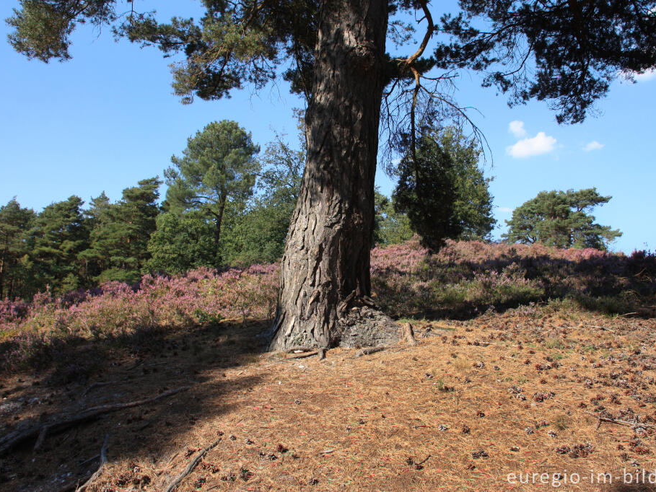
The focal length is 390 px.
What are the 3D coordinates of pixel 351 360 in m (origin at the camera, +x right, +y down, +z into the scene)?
(0.28, 1.36, 4.65)

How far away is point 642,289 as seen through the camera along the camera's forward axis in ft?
23.9

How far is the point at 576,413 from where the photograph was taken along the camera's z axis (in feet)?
10.1

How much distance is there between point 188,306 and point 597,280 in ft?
27.0

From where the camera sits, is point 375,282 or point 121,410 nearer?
point 121,410

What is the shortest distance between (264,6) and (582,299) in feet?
27.1

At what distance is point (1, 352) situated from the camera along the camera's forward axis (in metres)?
6.33

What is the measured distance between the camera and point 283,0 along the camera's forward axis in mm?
7919

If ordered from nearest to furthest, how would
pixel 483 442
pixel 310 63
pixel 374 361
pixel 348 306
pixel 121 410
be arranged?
pixel 483 442
pixel 121 410
pixel 374 361
pixel 348 306
pixel 310 63

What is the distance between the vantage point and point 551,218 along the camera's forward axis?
4551 centimetres

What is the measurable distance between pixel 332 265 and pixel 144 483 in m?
3.22

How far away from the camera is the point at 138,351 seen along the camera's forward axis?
18.7ft

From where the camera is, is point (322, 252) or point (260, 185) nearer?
point (322, 252)

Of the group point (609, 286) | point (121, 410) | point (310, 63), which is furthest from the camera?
point (310, 63)

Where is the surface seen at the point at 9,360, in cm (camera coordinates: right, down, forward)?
(-440, 158, 540)

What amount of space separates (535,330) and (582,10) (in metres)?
6.73

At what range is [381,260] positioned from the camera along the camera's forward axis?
1169cm

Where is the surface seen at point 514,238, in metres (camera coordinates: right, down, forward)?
(23.49, -0.96, 49.29)

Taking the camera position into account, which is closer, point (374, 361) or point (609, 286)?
point (374, 361)

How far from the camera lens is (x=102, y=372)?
504 cm

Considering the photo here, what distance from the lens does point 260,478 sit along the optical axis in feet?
8.50

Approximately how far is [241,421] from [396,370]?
169cm

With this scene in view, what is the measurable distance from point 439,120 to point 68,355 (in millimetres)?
7631
